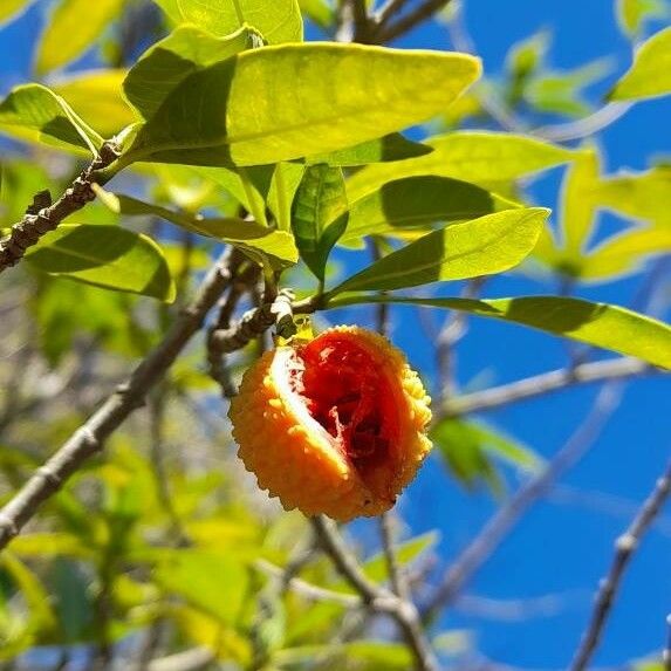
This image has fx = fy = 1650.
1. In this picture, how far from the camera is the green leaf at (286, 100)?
The camera is 31.4 cm from the green leaf at (286, 100).
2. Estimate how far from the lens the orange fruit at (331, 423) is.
The depth is 35.9 cm.
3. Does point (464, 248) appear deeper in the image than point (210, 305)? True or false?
false
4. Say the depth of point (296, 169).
Looks like 39.2 cm.
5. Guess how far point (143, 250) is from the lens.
The depth is 41.3 cm.
